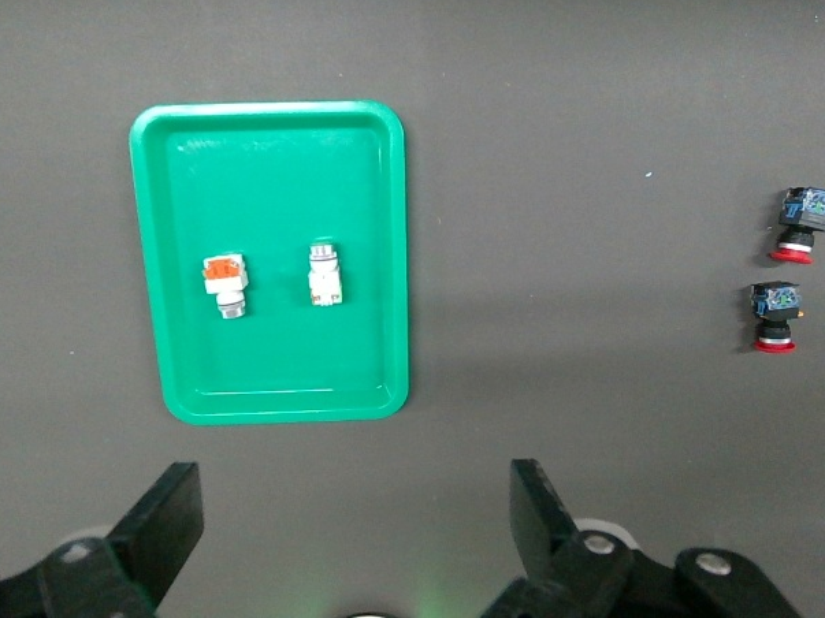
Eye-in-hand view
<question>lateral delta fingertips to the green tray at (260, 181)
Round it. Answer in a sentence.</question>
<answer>Centering the tool tip on the green tray at (260, 181) calls for a sideways translation of 12 centimetres left.</answer>
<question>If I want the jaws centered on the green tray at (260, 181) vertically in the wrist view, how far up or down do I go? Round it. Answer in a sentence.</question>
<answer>The tool-frame vertical offset from the gripper line to the green tray at (260, 181) comes out to 15 centimetres up.</answer>
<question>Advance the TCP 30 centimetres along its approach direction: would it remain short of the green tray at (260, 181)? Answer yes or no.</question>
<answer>yes</answer>
